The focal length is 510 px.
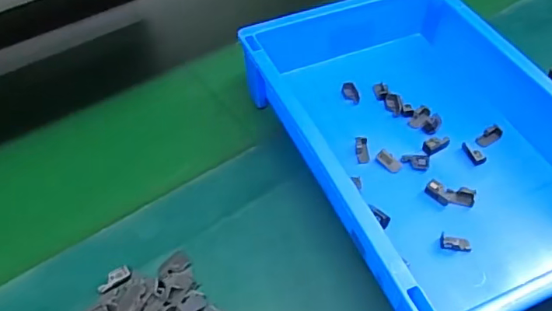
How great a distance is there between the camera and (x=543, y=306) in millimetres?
359

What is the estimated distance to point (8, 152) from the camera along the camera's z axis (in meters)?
0.47

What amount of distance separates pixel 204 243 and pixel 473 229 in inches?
7.92

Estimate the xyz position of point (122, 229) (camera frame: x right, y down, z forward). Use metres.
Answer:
(-0.116, 0.056, 0.394)

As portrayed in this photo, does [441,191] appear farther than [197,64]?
No

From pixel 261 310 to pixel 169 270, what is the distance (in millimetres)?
73

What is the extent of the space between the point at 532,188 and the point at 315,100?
19.7 centimetres

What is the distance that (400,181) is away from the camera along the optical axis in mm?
407

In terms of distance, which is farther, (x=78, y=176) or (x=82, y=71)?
(x=82, y=71)

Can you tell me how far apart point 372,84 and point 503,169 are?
0.14 m

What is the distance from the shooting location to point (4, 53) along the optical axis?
0.55m

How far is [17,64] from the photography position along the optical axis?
0.55 metres

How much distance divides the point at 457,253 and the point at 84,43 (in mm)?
445

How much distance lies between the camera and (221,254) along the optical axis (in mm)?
380

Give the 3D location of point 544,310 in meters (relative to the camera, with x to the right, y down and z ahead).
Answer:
(0.190, 0.110, 0.357)

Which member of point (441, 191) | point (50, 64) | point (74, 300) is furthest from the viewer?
point (50, 64)

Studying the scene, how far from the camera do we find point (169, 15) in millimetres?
663

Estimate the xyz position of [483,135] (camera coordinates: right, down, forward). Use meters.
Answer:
(0.179, -0.017, 0.435)

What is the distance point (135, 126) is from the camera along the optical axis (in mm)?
506

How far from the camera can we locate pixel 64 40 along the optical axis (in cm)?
57.7

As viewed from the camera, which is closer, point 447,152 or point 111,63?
point 447,152

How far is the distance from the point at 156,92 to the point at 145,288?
0.730 ft

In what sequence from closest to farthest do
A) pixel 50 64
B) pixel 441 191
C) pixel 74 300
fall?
pixel 74 300 < pixel 441 191 < pixel 50 64
